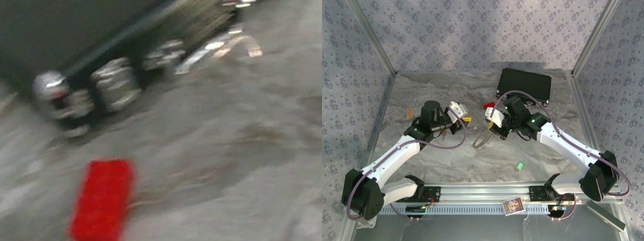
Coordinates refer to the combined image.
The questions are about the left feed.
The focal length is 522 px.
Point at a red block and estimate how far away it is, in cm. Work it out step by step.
Pixel: (103, 203)
Edges: (76, 197), (129, 210)
Size in pixels = √((129 − 76)² + (210 − 197)²) = 55 px
Actual size ≈ 3.8 cm
Depth = focal length × actual size / size in pixels = 522 × 3.8 / 55 = 36.1 cm
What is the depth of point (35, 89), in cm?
39.4
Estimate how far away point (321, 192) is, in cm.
36.6
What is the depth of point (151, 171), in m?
0.401
